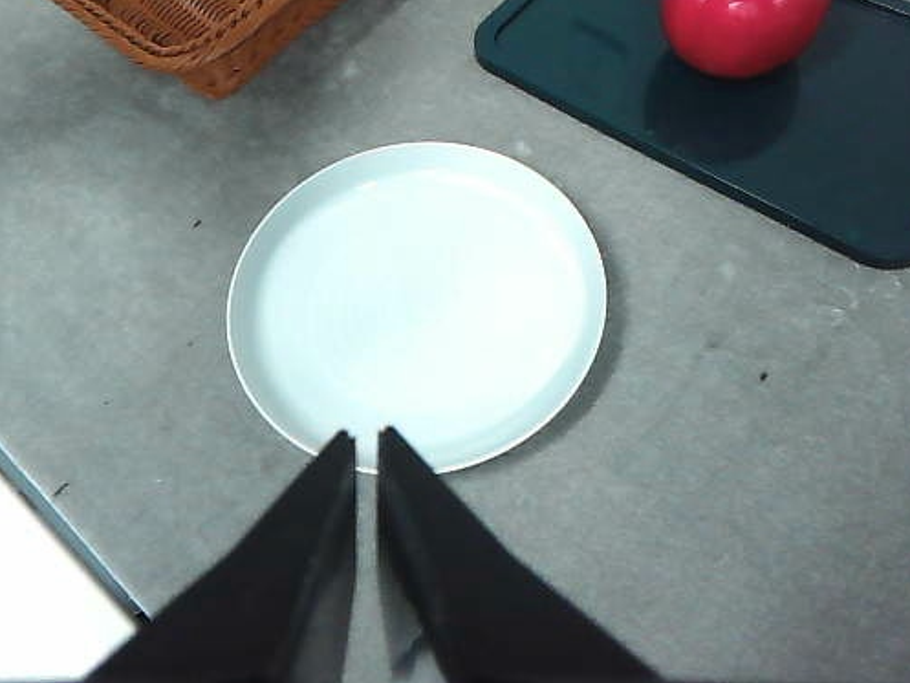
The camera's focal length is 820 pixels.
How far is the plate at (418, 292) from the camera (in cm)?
39.9
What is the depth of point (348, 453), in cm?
11.1
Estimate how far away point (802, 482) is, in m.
0.343
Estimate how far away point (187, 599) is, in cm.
7.8
